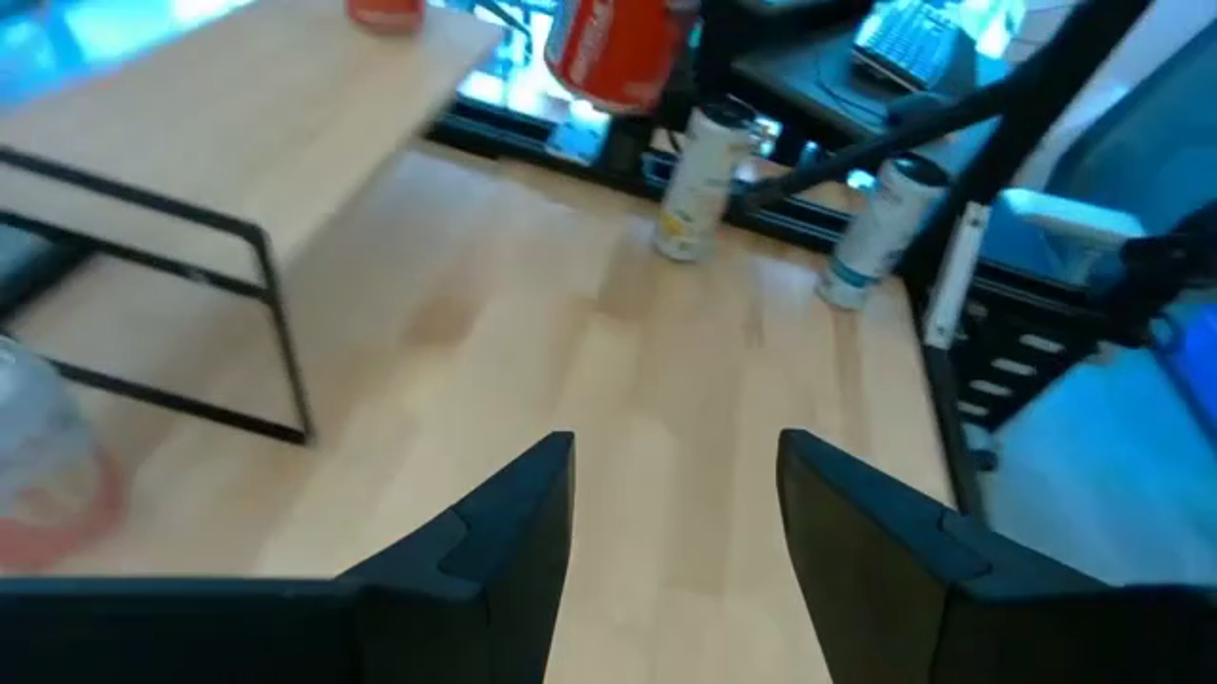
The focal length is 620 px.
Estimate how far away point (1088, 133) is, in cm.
151.8
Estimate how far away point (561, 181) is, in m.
0.688
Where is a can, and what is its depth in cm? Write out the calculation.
Location: (909, 183)
Edges: (837, 304), (925, 157)
Size in the image = sqrt((925 - 837)^2 + (304 - 157)^2) = 171 px
Real size: about 15.9 cm
Distance from the camera = focal length * real size / size in the image = 620 * 15.9 / 171 = 57.6 cm
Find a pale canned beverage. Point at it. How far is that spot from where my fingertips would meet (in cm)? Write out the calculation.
Where the fingertips would meet: pixel (671, 456), depth: about 11.0 cm
Pale canned beverage: pixel (715, 135), depth: about 53.0 cm
Ahead = object depth - fingertip depth = 53.0 - 11.0 = 42.0 cm
Right of the fingertips: about 7.8 cm
Down from the fingertips: about -20.3 cm
Straight-line distance = sqrt(ahead^2 + right^2 + down^2) = sqrt(42.0^2 + 7.8^2 + (-20.3)^2) = 47.3 cm
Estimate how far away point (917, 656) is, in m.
0.063
